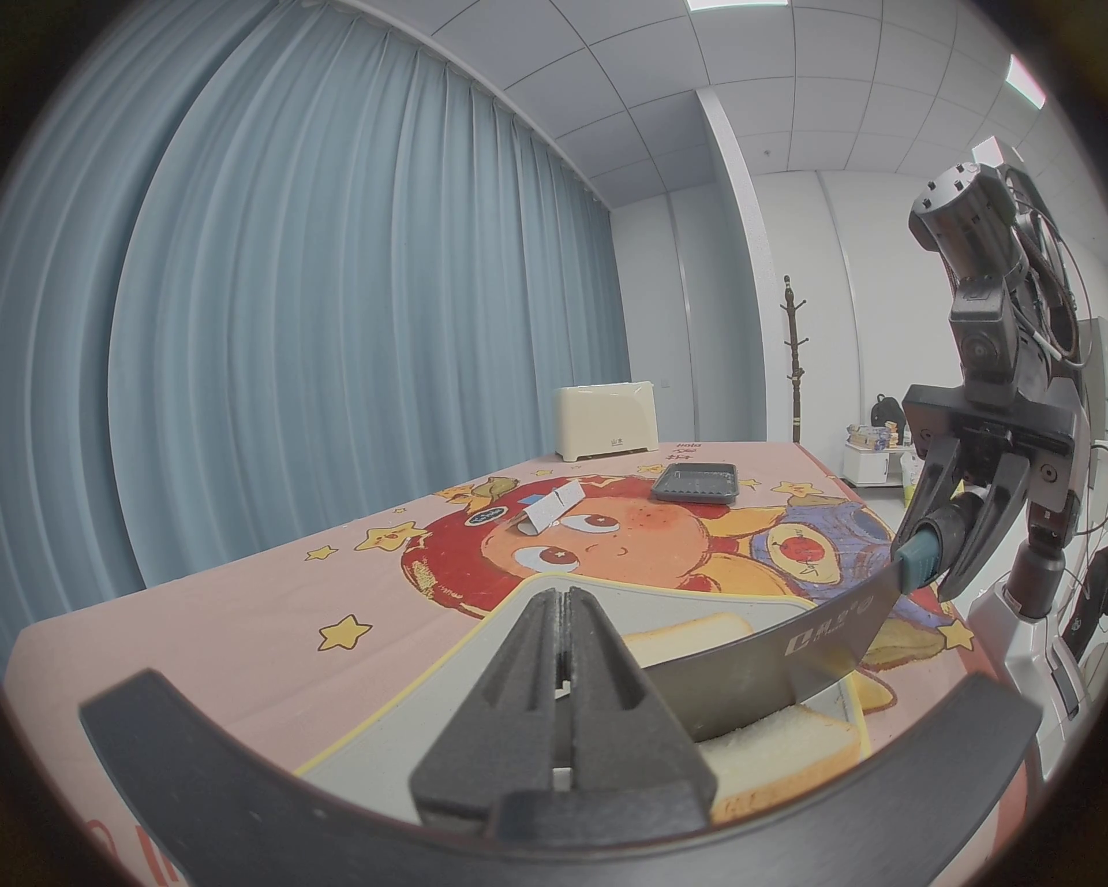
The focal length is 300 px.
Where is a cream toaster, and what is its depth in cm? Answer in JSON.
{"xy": [598, 420], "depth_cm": 64.5}
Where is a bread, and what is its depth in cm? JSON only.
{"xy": [694, 636], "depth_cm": 12.2}
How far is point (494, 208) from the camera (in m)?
1.27
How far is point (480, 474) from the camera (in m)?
1.28
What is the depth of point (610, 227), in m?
2.66
